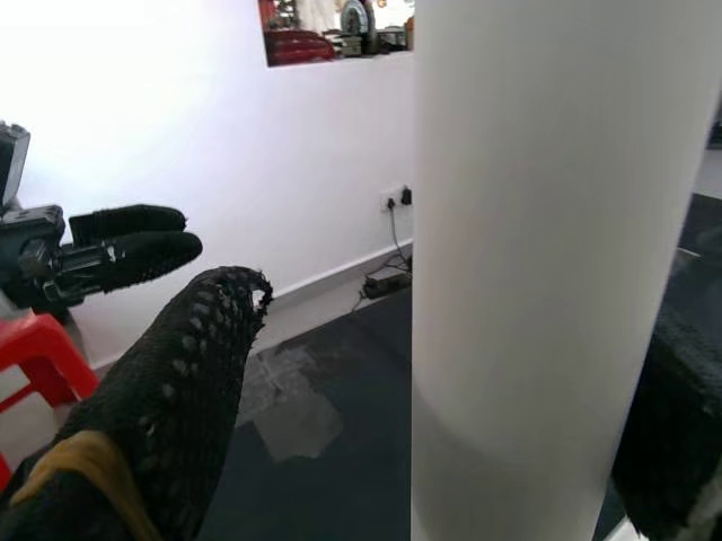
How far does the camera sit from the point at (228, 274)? 0.090 metres
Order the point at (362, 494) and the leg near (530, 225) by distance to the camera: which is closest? The leg near (530, 225)
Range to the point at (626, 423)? 0.069 metres
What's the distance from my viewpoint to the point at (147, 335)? 0.072 metres
